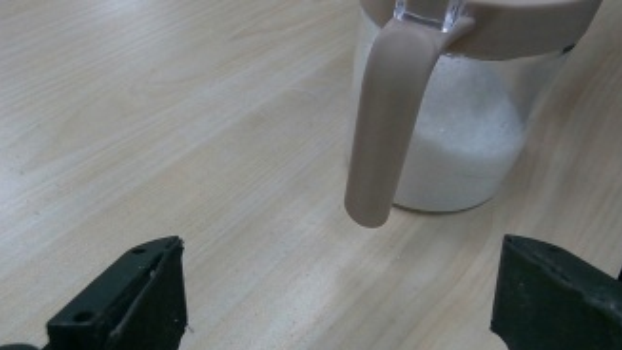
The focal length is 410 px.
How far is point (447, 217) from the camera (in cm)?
18.9
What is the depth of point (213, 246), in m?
0.18
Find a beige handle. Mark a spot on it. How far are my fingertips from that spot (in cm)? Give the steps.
Where the fingertips would meet: pixel (343, 255), depth ≈ 11.4 cm
Beige handle: pixel (408, 46), depth ≈ 10.9 cm
Forward = object depth − fingertip depth = 10.9 − 11.4 = -0.5 cm
Right of the fingertips ≈ 1.7 cm
Down from the fingertips ≈ -5.6 cm
Distance = √(forward² + right² + down²) = √((-0.5)² + 1.7² + (-5.6)²) = 5.9 cm
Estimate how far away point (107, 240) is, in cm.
17.7
